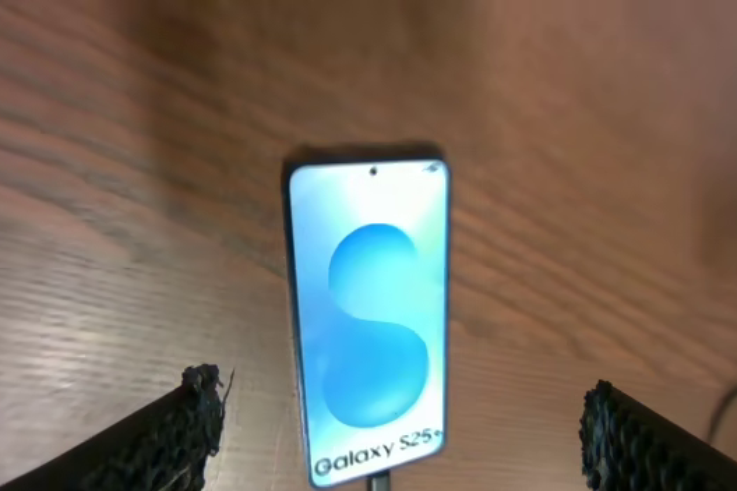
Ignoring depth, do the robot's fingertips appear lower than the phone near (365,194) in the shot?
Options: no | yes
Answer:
yes
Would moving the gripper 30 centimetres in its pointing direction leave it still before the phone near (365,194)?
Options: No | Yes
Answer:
No
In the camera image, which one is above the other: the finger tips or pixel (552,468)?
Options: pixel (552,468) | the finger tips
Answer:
the finger tips
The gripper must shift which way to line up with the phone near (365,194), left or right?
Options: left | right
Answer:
left
